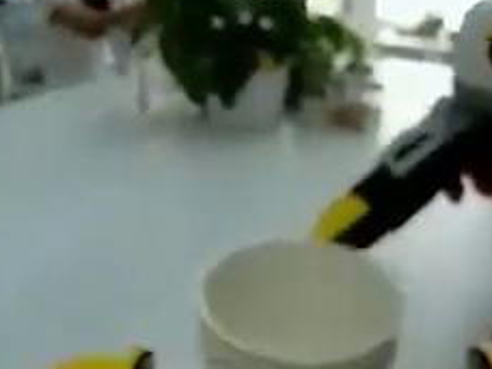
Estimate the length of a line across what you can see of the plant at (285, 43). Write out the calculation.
Real size ≈ 38.4 cm
Endpoints: (141, 16), (364, 59)
Apparent size = √((364 − 141)² + (59 − 16)²) = 227 px
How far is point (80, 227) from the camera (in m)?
0.418
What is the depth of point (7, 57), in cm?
233.6
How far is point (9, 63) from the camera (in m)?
2.328
